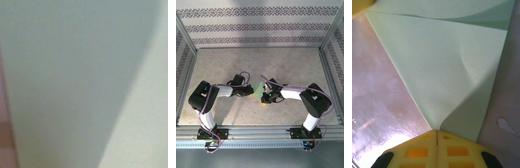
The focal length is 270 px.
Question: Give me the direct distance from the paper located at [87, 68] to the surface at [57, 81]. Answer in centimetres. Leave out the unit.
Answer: 1.3

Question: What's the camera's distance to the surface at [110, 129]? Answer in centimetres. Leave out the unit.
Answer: 10.4

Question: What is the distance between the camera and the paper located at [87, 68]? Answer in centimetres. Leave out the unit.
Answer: 9.3

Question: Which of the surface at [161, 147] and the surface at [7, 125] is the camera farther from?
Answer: surface at [161, 147]

